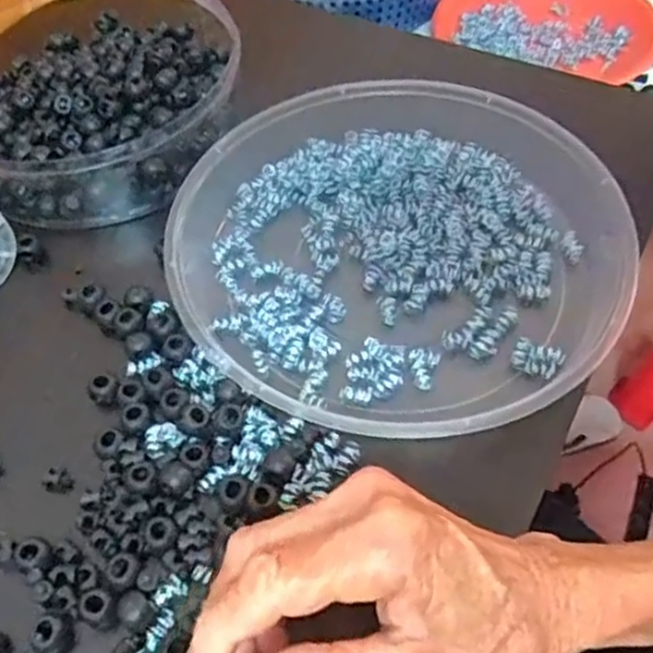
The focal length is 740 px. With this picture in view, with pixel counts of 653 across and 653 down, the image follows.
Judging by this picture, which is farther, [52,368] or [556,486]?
[556,486]

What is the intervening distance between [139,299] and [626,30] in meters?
0.528

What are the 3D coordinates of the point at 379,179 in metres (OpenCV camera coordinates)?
(0.031, -0.087, 0.436)

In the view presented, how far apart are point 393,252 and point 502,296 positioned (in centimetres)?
6.2

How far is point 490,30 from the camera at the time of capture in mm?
675

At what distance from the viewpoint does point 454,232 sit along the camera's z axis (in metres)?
0.411

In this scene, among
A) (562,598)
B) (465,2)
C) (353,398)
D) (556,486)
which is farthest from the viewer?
(556,486)

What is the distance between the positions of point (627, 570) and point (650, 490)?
3.004 feet

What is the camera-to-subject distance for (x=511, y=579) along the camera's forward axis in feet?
0.856

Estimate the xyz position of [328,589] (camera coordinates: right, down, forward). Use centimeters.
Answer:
(0.0, 8.2, 23.8)

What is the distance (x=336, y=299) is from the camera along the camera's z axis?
388mm

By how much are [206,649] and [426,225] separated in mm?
255

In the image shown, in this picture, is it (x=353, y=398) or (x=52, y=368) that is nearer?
(x=353, y=398)

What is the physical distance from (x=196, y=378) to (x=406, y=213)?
0.500ft

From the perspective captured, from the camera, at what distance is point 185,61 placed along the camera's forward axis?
1.598 feet

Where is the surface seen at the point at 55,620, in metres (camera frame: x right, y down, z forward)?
(-0.110, 0.118, 0.304)

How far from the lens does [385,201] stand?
42.8 centimetres

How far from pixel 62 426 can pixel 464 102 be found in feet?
0.988

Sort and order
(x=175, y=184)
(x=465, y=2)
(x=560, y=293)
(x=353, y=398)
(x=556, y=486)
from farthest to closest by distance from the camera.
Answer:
(x=556, y=486)
(x=465, y=2)
(x=175, y=184)
(x=560, y=293)
(x=353, y=398)

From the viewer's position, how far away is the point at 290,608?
237mm

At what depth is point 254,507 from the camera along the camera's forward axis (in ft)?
1.062

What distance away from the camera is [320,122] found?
454 mm

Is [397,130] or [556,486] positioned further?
[556,486]
